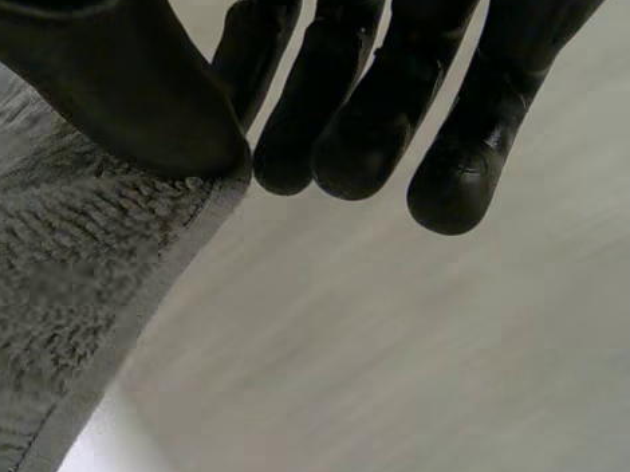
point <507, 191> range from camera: 0.581 metres.
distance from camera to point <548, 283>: 0.552 metres.
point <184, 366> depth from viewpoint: 0.599 metres.
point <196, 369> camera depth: 0.596 metres.
